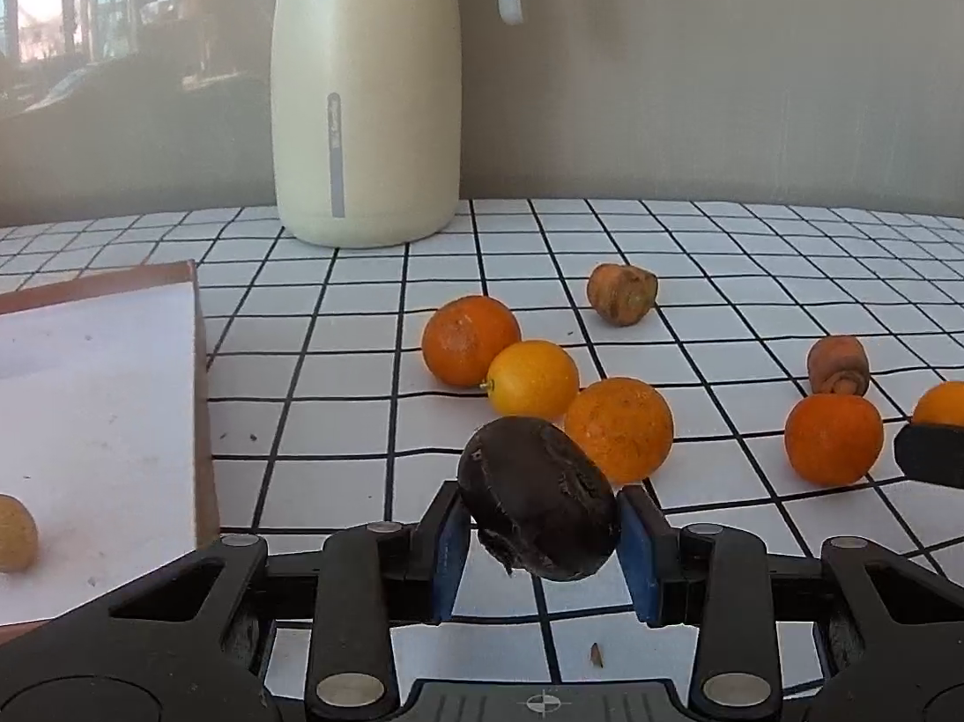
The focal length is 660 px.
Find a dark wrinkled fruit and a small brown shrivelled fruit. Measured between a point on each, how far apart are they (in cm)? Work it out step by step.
Dark wrinkled fruit: pixel (542, 502), depth ≈ 13.0 cm
Small brown shrivelled fruit: pixel (620, 291), depth ≈ 33.2 cm
Difference across the image ≈ 6.9 cm
Depth difference = 33.2 - 13.0 = 20.2 cm
Distance = √(difference across the image² + depth difference²) = √(6.9² + 20.2²) = 21.3 cm
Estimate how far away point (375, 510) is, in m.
0.219
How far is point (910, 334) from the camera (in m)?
0.360
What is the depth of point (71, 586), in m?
0.165
